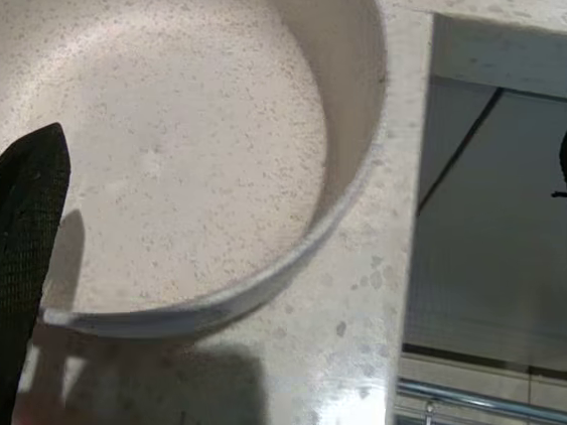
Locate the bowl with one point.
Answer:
[117, 100]

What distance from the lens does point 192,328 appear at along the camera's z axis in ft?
0.54

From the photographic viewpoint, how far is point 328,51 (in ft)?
0.59

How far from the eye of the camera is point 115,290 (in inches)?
6.78

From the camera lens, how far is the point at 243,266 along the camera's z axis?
0.572 feet
